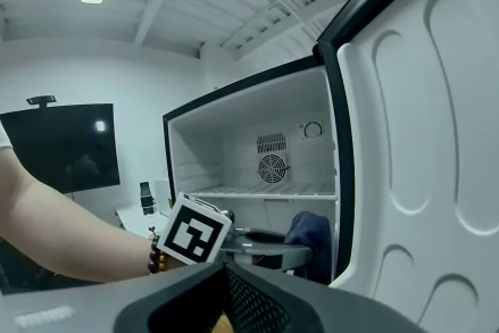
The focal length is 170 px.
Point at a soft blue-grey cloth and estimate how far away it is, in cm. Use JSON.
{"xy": [309, 229], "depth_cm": 21.7}
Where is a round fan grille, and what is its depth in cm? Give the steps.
Position in the image: (272, 168)
Endpoints: (258, 168), (287, 168)
Span in the image = 287 - 258 = 29 px
Physical span ≈ 8.2 cm
Depth = focal length · physical span / span in the image = 170 · 8.2 / 29 = 48.1 cm
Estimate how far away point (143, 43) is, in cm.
177.1
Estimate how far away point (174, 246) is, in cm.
17.7
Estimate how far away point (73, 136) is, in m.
1.113
